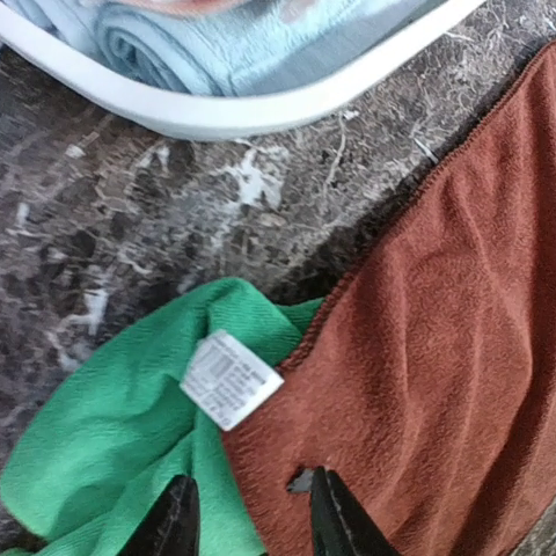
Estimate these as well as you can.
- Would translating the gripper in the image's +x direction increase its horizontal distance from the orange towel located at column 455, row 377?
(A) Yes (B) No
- (B) No
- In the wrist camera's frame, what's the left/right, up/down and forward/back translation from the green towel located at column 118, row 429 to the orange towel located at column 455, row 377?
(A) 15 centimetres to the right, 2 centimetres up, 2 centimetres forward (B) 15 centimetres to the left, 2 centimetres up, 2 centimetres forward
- (A) 15 centimetres to the right, 2 centimetres up, 2 centimetres forward
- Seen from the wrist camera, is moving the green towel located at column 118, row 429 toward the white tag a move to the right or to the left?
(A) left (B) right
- (B) right
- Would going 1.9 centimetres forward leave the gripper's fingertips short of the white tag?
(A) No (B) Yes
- (B) Yes
